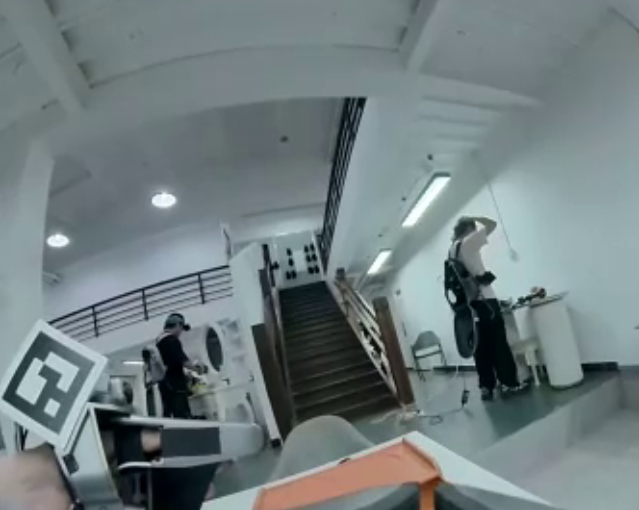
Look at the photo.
Judging from the image, how far is the spot at pixel (468, 322) from the spot at pixel (376, 141)? Report lengths in m.
Answer: 1.8
Compute the depth of the spot at pixel (389, 401) in camera coordinates. Report lengths in m.
Answer: 3.1
What's the z-distance of the spot at pixel (376, 141) from the camera? Report lengths in m.
Answer: 2.7
The spot at pixel (453, 401) and the spot at pixel (497, 193): which one is nearer to the camera?
Answer: spot at pixel (453, 401)
How far is the spot at pixel (497, 193) to the spot at pixel (514, 314)? Report lengths in m.
Answer: 1.4
